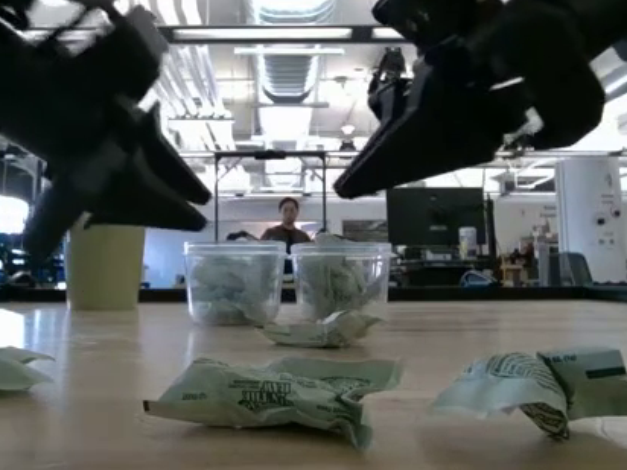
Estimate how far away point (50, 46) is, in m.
0.299
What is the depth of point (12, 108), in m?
0.280
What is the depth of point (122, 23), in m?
0.263
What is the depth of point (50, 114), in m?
0.285
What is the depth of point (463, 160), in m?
0.265
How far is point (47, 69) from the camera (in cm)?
27.6
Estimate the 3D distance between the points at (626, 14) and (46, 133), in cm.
33.4
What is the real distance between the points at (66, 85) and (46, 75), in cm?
1.1
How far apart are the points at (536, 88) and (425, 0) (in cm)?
9.0
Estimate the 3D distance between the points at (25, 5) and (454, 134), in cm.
25.6
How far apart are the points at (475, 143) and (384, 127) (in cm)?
6.1
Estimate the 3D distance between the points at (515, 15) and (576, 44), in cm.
2.7
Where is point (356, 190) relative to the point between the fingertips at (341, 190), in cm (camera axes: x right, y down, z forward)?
0.7, 0.1, -1.1
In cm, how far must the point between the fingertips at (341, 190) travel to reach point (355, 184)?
1.4
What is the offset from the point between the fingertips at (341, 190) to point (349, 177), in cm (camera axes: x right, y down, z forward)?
0.3, -0.7, -1.2
